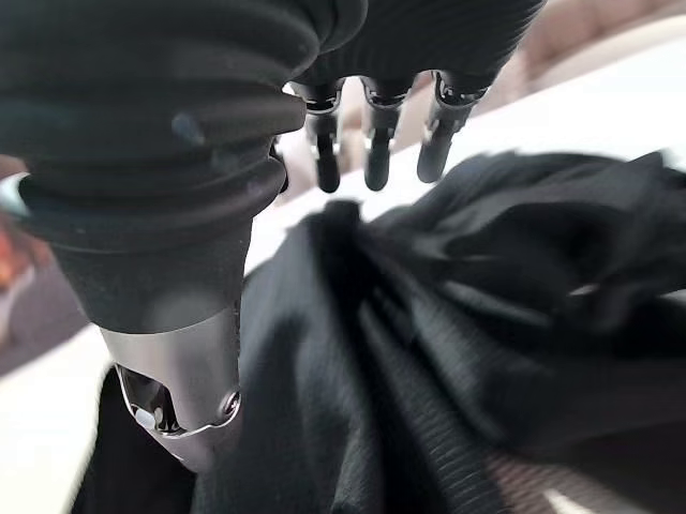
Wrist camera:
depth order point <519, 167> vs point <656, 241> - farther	Point <519, 167>.
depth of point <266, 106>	62 mm.
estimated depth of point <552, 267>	144 mm.
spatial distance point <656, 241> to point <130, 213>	191 mm.
